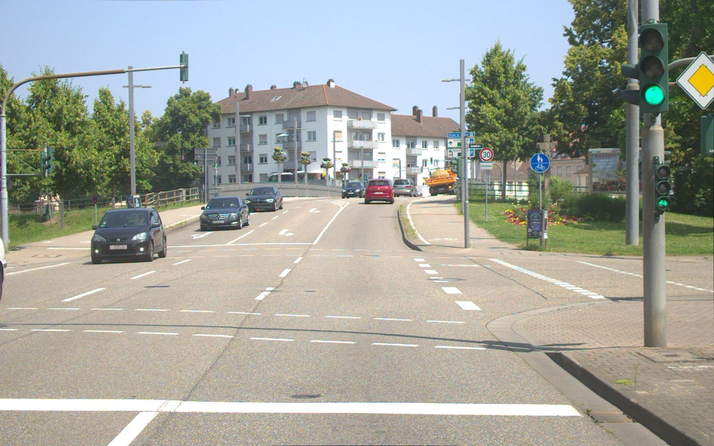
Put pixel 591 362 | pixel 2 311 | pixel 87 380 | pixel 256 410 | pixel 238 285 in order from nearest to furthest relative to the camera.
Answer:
pixel 256 410 < pixel 87 380 < pixel 591 362 < pixel 2 311 < pixel 238 285

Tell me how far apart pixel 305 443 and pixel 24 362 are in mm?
4777

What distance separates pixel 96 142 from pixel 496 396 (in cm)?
5388

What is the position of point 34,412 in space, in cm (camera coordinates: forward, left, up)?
(916, 231, -139)

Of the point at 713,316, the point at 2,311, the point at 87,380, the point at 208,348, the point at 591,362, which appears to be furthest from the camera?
the point at 2,311

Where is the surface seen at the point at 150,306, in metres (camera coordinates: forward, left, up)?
(18.64, 2.98, -1.28)

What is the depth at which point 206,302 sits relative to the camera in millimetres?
19407

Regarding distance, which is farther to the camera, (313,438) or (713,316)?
(713,316)

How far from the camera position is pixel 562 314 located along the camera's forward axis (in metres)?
18.2

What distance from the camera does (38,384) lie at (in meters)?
10.6

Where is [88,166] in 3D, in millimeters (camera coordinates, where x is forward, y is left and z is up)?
(60747, 12671, 2465)

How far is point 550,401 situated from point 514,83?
2583 inches

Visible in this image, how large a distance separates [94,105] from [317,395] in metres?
53.6

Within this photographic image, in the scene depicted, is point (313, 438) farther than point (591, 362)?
No

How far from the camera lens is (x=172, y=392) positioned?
33.5ft

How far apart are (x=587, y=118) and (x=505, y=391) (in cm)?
6452

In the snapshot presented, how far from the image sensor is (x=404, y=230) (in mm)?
52886

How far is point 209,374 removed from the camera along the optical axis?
37.0 ft

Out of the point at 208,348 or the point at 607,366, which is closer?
the point at 607,366

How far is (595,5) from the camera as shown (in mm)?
78406

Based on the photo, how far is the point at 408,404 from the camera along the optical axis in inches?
384

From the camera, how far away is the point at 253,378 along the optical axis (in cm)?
1110

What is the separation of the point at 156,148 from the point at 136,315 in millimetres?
55788
